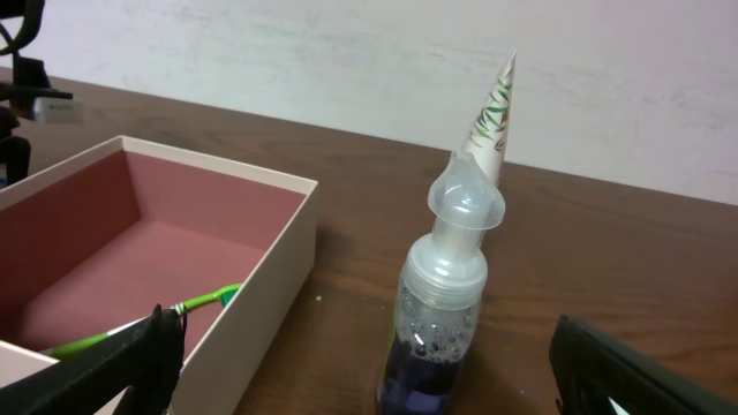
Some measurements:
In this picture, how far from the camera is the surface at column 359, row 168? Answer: I'd say 52.1 centimetres.
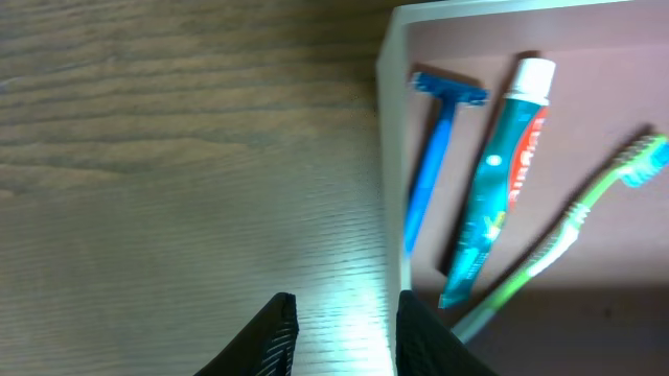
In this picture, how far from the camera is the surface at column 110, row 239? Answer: I'd say 22.4 centimetres.
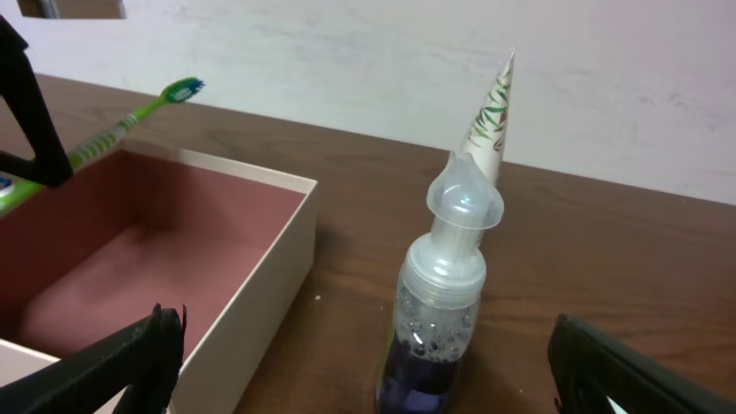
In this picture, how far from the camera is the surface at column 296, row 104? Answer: I'd say 60.8 centimetres.
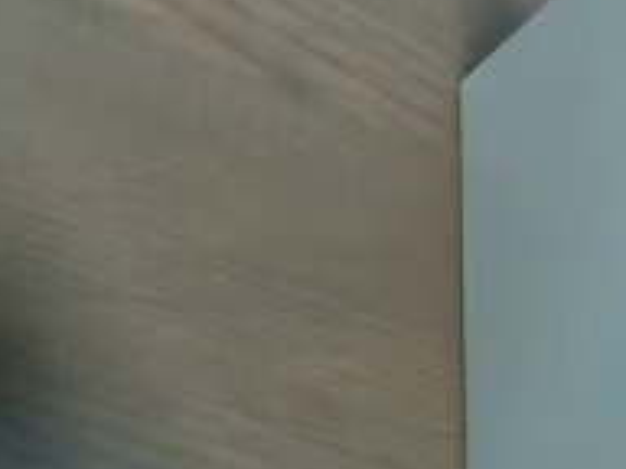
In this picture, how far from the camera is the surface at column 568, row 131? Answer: I'd say 35.7 centimetres.
